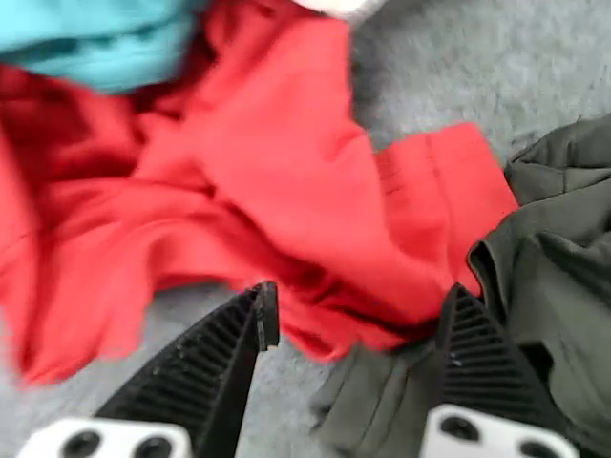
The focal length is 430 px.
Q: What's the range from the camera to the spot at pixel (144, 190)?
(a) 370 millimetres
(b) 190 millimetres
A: (b) 190 millimetres
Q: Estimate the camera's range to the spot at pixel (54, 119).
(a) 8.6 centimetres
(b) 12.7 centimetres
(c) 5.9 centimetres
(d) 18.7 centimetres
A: (d) 18.7 centimetres
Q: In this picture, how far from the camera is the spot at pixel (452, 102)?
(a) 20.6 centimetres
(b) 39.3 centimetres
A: (a) 20.6 centimetres
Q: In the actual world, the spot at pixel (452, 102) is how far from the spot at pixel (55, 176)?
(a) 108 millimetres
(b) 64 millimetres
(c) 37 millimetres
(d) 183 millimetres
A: (d) 183 millimetres
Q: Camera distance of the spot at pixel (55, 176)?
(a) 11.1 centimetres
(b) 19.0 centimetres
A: (b) 19.0 centimetres
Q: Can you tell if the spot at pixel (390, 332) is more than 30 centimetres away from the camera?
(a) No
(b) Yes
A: (a) No
